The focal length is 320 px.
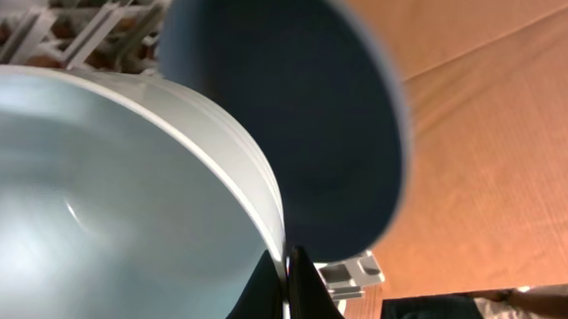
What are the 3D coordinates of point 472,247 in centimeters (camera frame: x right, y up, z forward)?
(31.9, -14.9, 54.9)

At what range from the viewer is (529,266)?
1.728 ft

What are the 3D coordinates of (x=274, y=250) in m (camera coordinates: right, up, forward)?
(-0.003, -0.023, 0.081)

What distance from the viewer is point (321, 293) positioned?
6.6cm

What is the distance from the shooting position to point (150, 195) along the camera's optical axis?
0.461ft

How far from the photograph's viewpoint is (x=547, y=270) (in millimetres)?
519

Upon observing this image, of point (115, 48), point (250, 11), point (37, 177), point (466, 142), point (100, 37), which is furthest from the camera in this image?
point (466, 142)

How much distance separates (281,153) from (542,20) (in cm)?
36.6

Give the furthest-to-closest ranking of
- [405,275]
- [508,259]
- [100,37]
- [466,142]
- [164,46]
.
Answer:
[405,275]
[508,259]
[466,142]
[100,37]
[164,46]

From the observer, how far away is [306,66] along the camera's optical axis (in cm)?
20.9

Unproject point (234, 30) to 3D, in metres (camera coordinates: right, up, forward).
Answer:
(-0.034, 0.090, 0.221)

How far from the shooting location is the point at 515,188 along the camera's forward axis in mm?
476

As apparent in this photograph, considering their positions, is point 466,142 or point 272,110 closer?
point 272,110

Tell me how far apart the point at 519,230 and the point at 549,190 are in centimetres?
8.0

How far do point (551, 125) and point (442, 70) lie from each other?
0.505ft

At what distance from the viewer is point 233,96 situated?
24.9 cm

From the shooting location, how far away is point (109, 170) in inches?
5.34

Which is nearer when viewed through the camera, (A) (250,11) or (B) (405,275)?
(A) (250,11)

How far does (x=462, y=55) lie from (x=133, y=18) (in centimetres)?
40.3

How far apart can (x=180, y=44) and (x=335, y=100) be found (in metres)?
0.12

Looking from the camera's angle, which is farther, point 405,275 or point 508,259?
point 405,275

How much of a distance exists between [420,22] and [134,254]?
0.43 metres

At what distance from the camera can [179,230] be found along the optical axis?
146 mm
